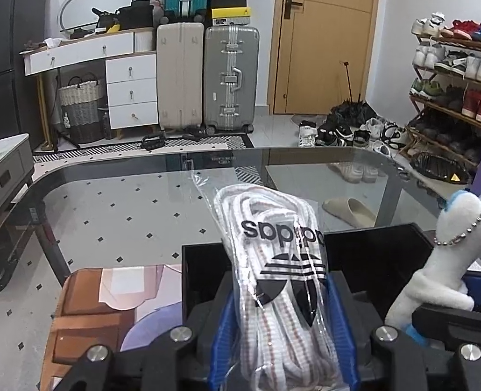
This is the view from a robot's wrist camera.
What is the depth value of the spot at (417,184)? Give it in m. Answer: It's roughly 0.439 m from the lens.
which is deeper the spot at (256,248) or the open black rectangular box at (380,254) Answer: I'd go with the open black rectangular box at (380,254).
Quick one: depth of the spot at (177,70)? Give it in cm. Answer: Maybe 167.3 cm.
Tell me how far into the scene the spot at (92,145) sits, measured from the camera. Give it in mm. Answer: 1816 mm from the camera.
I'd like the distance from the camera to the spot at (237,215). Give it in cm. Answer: About 12.0 cm.
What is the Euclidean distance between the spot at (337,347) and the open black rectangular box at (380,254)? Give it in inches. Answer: Looks like 5.5 in.
